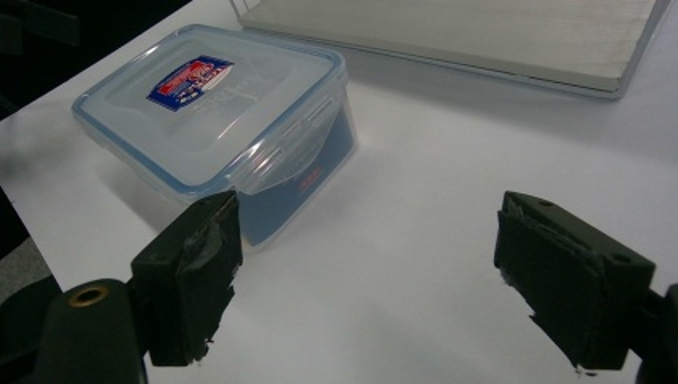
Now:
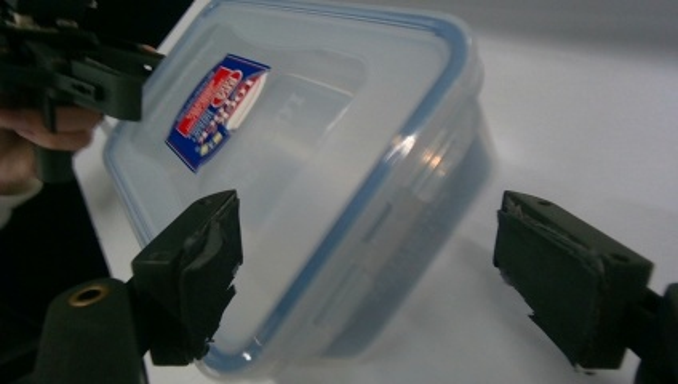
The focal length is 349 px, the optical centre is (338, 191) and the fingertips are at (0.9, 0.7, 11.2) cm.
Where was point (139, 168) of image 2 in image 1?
[115, 114]
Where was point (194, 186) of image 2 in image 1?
[174, 118]
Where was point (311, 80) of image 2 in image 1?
[258, 68]
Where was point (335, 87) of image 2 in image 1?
[272, 72]
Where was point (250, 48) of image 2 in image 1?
[218, 53]
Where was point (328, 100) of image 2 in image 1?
[268, 77]
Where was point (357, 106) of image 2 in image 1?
[283, 85]
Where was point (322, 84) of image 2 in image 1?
[265, 70]
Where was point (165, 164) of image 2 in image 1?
[145, 110]
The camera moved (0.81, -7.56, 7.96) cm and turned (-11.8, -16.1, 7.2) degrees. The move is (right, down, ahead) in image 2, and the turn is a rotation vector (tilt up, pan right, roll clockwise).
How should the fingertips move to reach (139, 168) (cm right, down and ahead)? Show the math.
Same point in image 1: (115, 114)
Lens distortion: small
With the camera's turn undone = (115, 114) rotated by (11.8, 16.1, -7.2) degrees = (215, 71)
Disparity in y = 71 - 168 = -97 px
Pixels from centre = 71 - 191 = -120 px
Depth = (focal length * move down - pixels from centre * move ahead) / disparity = (349 * (-7.56) - (-120) * 7.96) / (-97) = (-2638.44 - (-955.2)) / (-97) = -1683.24 / (-97) = 17.4 cm
Right of the camera = (x - centre x) * depth / focal length = (139 - 338) * 17.4 / 349 = -9.9 cm
Down from the camera = (y - centre y) * depth / focal length = (168 - 191) * 17.4 / 349 = -1.1 cm
From the fingertips = (right, down, depth) - fingertips = (-9.9, -1.1, 17.4) - (0.9, 0.7, 11.2) = (-10.8, -1.8, 6.2) cm
If I closed now, would that point be between the fingertips? no
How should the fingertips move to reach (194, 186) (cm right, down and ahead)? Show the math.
Same point in image 1: (174, 118)
Lens distortion: small
With the camera's turn undone = (174, 118) rotated by (11.8, 16.1, -7.2) degrees = (265, 64)
Disparity in y = 64 - 186 = -122 px
Pixels from centre = 64 - 191 = -127 px
Depth = (focal length * move down - pixels from centre * move ahead) / disparity = (349 * (-7.56) - (-127) * 7.96) / (-122) = (-2638.44 - (-1010.92)) / (-122) = -1627.52 / (-122) = 13.3 cm
Right of the camera = (x - centre x) * depth / focal length = (194 - 338) * 13.3 / 349 = -5.5 cm
Down from the camera = (y - centre y) * depth / focal length = (186 - 191) * 13.3 / 349 = -0.2 cm
From the fingertips = (right, down, depth) - fingertips = (-5.5, -0.2, 13.3) - (0.9, 0.7, 11.2) = (-6.4, -0.9, 2.1) cm
If I closed now, would that point be between the fingertips? no
